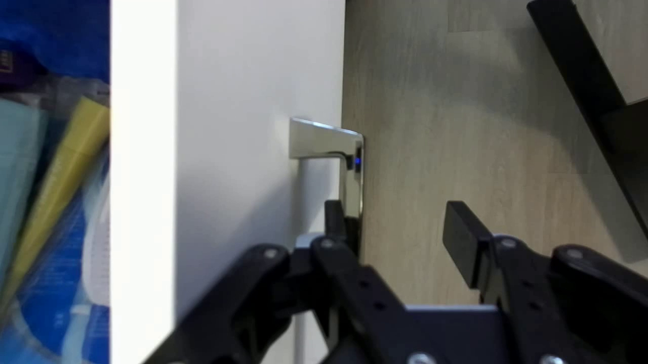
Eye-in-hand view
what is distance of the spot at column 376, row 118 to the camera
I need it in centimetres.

96.7 cm

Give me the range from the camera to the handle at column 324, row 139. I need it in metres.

0.168 m

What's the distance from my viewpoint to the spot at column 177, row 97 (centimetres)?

10.1 cm

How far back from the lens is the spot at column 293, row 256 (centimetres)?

12.6 cm

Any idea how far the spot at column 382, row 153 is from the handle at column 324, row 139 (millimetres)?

812 mm

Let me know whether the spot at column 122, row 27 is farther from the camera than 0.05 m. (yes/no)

Yes

